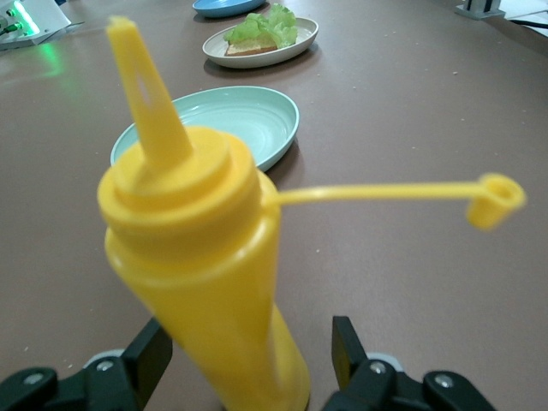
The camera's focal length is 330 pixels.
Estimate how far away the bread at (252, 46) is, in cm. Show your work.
Real size ≈ 8.0 cm
Edge pixels: (226, 51), (274, 43)
Size in pixels = √((274 − 226)² + (51 − 43)²) = 49 px
Distance = focal length × real size / size in pixels = 330 × 8.0 / 49 = 53.9 cm
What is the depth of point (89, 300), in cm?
24.0
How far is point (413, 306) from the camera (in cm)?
19.9
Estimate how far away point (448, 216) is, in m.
0.246
